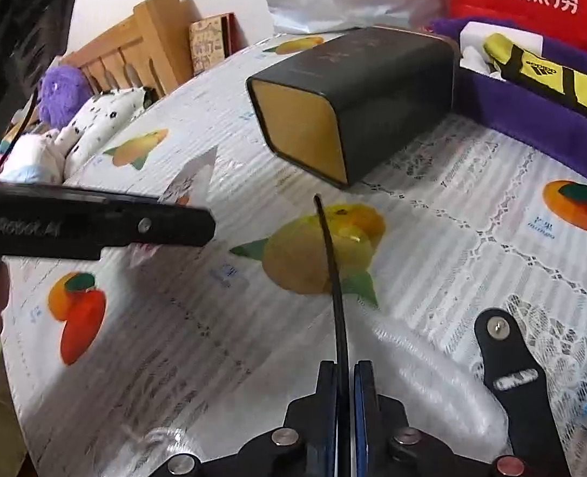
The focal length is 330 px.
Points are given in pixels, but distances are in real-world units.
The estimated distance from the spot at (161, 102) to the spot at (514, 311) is 43.2 centimetres.
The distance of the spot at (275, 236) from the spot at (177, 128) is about 20.3 centimetres.
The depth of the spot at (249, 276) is 16.5 centimetres.
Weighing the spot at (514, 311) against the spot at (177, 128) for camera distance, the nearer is the spot at (514, 311).
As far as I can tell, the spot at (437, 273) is 14.1 centimetres from the camera.
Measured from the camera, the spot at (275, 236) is 17.9 centimetres away.
